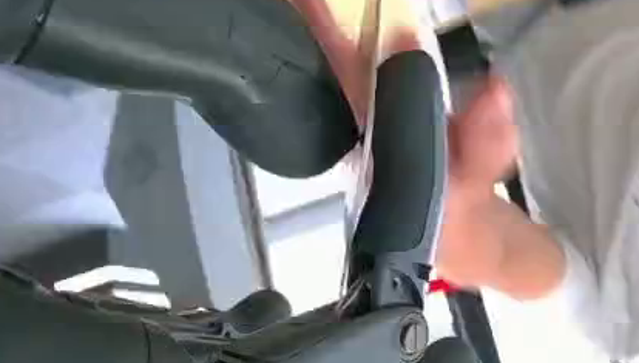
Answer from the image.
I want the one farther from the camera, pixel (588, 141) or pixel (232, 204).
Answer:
pixel (232, 204)
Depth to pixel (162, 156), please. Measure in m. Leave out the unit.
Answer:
1.35
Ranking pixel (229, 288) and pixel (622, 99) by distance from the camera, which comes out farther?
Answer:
pixel (229, 288)
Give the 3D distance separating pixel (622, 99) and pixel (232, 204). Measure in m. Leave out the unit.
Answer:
0.91
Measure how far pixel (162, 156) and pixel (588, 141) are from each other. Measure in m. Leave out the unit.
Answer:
0.84
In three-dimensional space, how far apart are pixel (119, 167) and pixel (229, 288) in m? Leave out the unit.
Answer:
0.34
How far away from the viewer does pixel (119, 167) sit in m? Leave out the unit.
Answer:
1.39
